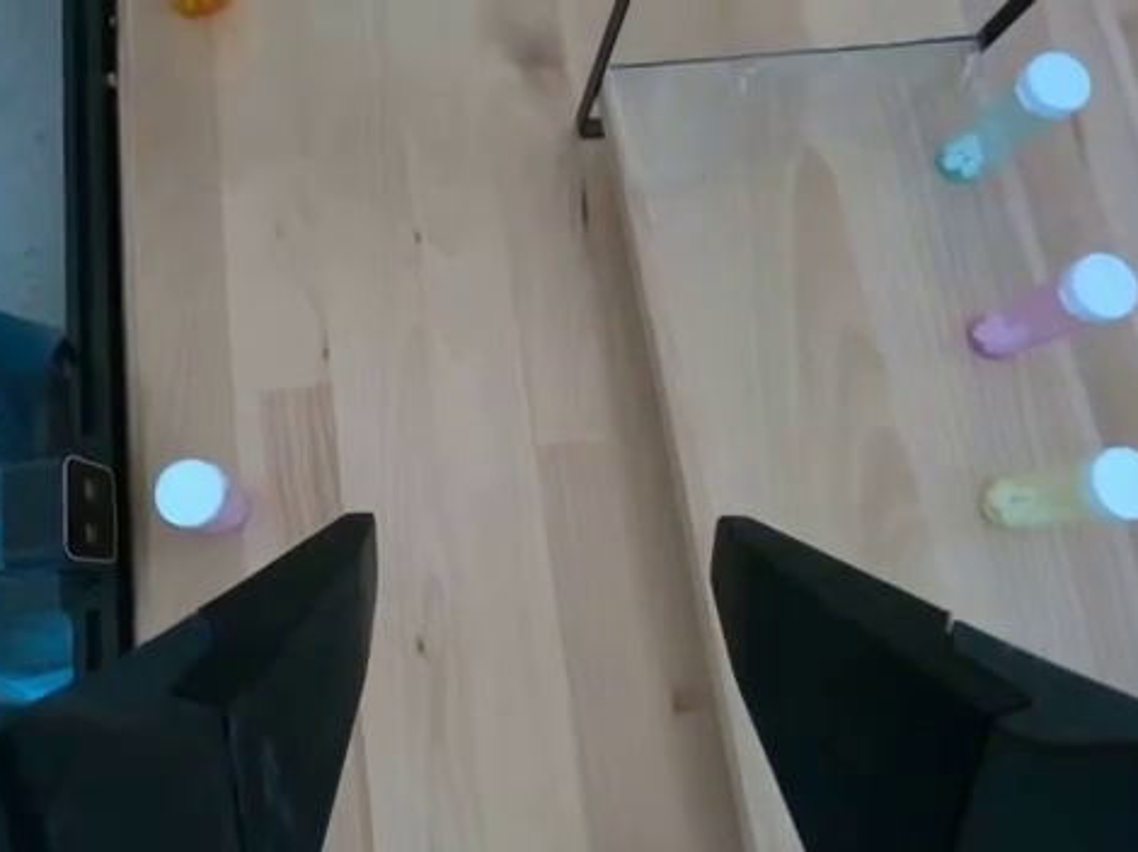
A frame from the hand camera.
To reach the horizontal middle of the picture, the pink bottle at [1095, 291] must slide left.
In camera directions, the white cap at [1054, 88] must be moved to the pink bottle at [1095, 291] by 0 centimetres to the right, 9 centimetres down and 2 centimetres back.
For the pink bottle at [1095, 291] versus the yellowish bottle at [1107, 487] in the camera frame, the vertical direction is up.
